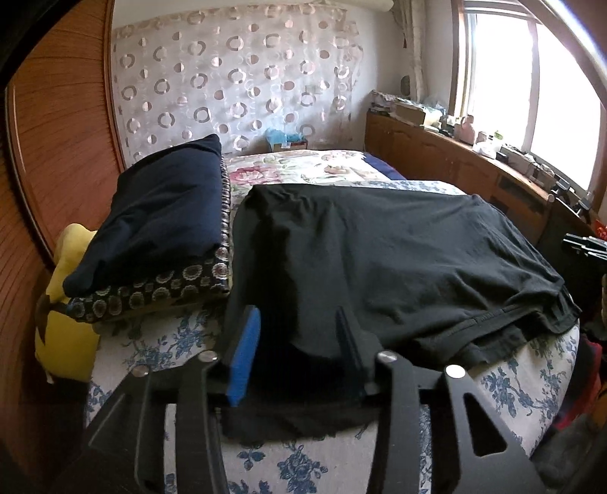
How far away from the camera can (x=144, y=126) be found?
1448mm

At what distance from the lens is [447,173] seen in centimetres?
130.8

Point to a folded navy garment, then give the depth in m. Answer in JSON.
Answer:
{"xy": [159, 213], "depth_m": 0.194}

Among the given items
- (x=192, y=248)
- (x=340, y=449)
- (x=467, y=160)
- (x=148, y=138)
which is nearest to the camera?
(x=340, y=449)

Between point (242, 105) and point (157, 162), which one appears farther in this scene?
point (242, 105)

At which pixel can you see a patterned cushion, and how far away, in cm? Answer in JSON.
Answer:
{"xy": [152, 293], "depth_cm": 15.5}

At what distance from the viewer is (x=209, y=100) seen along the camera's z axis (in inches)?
59.81

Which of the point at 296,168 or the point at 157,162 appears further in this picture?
the point at 296,168

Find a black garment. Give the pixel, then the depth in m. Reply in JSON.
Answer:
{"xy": [398, 251], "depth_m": 0.276}

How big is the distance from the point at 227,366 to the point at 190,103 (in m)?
2.08

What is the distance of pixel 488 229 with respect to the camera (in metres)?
0.31

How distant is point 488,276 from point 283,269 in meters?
0.26

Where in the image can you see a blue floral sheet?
[304, 464]

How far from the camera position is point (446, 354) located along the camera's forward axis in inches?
6.35

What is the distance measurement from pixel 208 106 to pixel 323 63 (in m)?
1.06

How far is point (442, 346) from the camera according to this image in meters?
0.17

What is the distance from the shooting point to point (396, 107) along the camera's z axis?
160.1 centimetres

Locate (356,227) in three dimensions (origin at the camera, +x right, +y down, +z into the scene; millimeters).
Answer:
(79, -38, 309)

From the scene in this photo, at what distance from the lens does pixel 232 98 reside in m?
1.57

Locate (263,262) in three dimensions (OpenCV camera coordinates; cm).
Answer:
(-3.4, 0.6, 23.6)

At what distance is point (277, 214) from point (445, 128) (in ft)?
6.42
